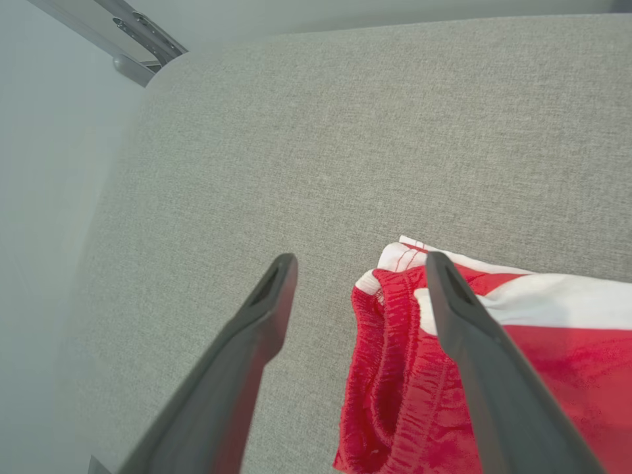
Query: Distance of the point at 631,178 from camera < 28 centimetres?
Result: yep
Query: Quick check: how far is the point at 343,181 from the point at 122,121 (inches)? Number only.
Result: 29.4
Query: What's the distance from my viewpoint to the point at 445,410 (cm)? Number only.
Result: 13.2
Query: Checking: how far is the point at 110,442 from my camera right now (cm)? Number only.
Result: 34.0
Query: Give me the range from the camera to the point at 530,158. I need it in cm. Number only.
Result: 19.2
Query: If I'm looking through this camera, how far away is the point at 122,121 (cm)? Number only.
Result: 78.5
